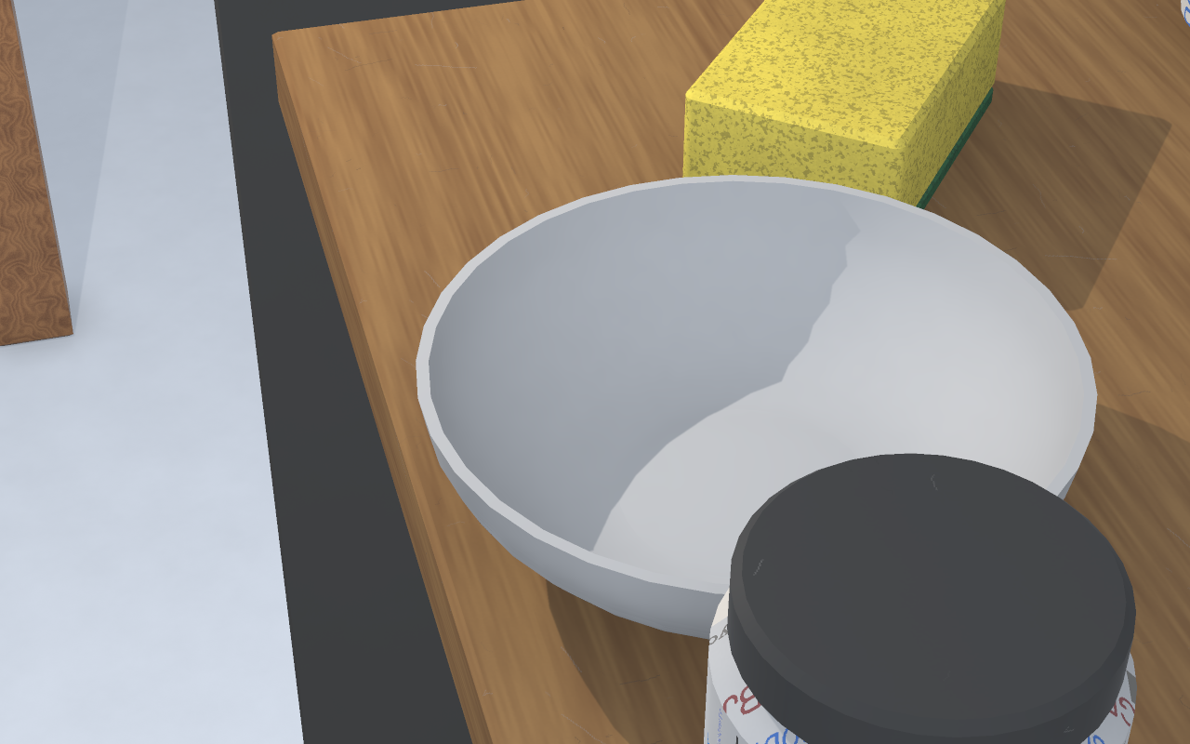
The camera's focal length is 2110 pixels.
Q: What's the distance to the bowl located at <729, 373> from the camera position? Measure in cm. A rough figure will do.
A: Around 56 cm.
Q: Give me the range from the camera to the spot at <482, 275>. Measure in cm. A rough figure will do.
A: Somewhere near 53 cm.
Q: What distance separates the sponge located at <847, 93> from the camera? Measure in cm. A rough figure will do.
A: Looks like 60 cm.
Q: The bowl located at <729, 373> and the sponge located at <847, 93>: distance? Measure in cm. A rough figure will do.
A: Estimated: 10 cm.
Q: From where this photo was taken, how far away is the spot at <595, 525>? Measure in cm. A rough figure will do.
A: The camera is 51 cm from the spot at <595, 525>.
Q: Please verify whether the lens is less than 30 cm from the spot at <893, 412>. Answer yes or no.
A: No
